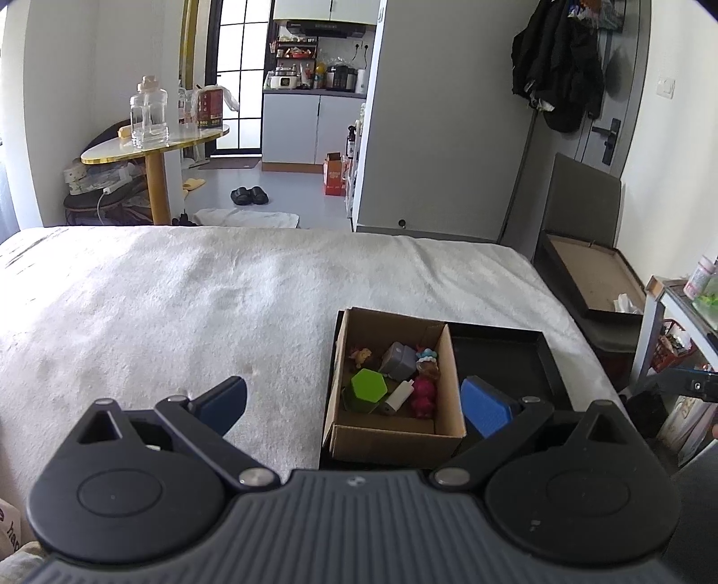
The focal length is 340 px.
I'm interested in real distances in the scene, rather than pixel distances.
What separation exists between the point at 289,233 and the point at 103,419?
0.822 metres

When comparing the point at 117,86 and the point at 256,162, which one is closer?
the point at 117,86

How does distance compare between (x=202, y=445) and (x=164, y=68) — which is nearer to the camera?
(x=202, y=445)

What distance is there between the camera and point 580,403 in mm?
469

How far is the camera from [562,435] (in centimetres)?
7.7

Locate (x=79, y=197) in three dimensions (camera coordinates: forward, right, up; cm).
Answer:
(110.9, -127.3, 46.4)

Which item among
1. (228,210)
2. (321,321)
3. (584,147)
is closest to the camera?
(321,321)

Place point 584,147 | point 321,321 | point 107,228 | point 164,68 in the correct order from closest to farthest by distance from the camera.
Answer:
point 321,321 < point 107,228 < point 584,147 < point 164,68

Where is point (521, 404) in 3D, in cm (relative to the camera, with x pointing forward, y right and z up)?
(8.9, 5.1, -3.3)

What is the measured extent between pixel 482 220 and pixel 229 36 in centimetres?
282.9

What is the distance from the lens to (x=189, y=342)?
0.505 metres

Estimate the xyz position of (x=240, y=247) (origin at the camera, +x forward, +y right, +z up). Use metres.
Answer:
(0.786, -0.278, 0.123)

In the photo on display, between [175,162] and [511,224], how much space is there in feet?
6.661

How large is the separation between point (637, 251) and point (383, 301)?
3.208 ft

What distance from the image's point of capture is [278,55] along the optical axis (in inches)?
93.23

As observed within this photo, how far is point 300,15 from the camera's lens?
77.58 inches

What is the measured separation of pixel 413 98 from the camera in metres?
1.415

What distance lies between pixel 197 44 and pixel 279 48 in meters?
0.841

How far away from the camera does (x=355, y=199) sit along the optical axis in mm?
1894

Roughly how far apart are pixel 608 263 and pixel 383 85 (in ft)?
4.139

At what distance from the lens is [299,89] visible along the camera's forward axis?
233.7 centimetres

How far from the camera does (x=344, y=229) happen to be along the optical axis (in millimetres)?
1943

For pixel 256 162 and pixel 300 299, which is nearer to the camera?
pixel 300 299
